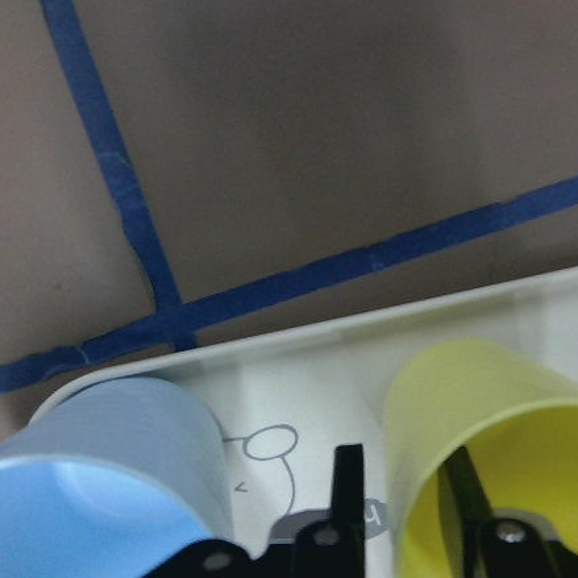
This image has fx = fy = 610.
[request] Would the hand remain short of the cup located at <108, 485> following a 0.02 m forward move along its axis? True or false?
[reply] true
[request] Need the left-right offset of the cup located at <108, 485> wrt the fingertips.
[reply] left 0.095 m
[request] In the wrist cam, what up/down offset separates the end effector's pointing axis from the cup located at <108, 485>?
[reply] down 0.021 m
